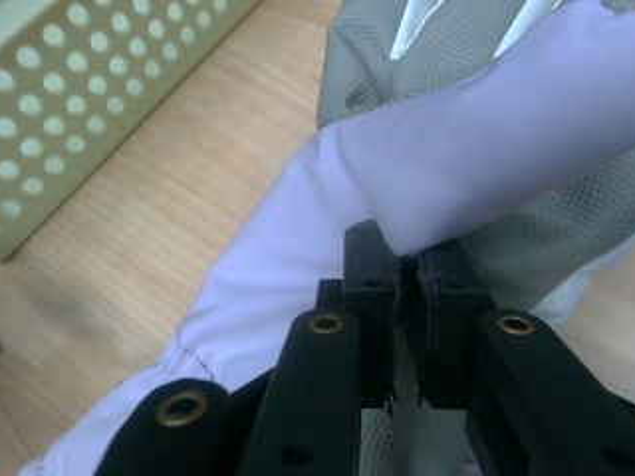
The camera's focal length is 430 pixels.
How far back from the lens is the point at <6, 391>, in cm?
Roughly 21.2 centimeters.
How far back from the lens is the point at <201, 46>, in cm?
Roughly 27.1 centimeters.
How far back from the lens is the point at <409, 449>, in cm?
Roughly 8.1 centimeters.
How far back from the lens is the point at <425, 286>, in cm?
Roughly 7.5 centimeters.
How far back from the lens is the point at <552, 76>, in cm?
Roughly 6.2 centimeters.
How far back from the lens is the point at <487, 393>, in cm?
Roughly 6.7 centimeters.
